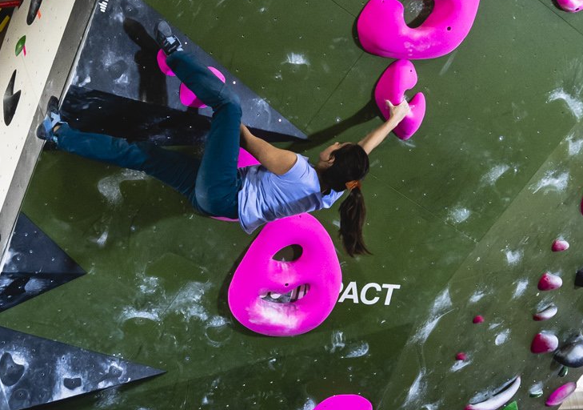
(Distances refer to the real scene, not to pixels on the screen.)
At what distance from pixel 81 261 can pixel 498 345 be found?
232 cm

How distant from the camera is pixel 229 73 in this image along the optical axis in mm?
3000

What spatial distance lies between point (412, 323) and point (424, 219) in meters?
0.57

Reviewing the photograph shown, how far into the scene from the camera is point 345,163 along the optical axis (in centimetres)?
302

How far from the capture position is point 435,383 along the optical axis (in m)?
4.09

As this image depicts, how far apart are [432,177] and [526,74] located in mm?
576

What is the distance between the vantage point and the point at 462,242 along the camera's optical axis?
3569 millimetres

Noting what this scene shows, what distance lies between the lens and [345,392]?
3.85 meters

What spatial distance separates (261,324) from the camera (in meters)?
3.42

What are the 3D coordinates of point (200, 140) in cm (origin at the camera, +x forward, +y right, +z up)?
(307, -36, 25)

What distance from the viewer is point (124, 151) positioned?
2903mm

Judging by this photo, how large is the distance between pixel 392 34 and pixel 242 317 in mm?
1358

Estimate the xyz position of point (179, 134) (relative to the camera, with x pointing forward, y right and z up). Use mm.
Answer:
(3040, -439, 274)

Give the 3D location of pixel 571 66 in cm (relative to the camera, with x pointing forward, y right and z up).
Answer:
(328, 118, 58)

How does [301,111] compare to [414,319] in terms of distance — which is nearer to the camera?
[301,111]

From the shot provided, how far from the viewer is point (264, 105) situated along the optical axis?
3074 mm

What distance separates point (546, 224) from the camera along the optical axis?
3.73 m

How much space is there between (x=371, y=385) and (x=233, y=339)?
83 cm

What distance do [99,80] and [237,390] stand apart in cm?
160

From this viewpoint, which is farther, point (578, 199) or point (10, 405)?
point (578, 199)

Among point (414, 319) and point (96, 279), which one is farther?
point (414, 319)
